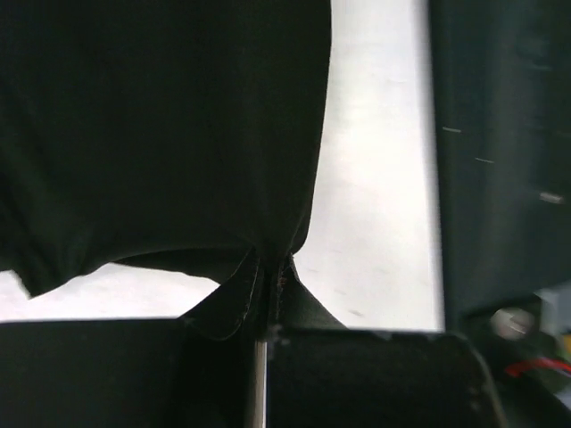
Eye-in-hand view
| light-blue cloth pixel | Not in view |
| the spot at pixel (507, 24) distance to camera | 201 mm |
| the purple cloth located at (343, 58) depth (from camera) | Not in frame |
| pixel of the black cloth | (161, 134) |
